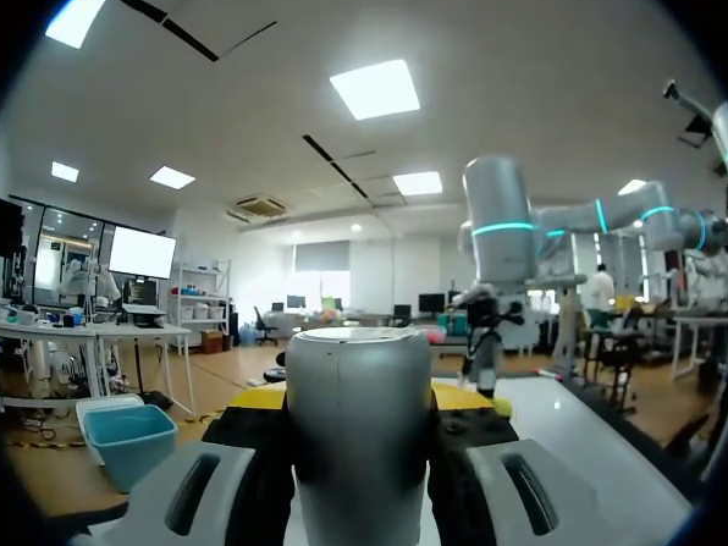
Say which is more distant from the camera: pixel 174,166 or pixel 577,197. The more distant is pixel 577,197.
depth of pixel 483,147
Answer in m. Looks like 2.38 m.
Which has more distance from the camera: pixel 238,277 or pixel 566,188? Looks like pixel 238,277.
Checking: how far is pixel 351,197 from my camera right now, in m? Approximately 3.95 m.
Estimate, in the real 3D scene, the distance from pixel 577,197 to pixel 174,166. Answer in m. I'd say 5.94 m.
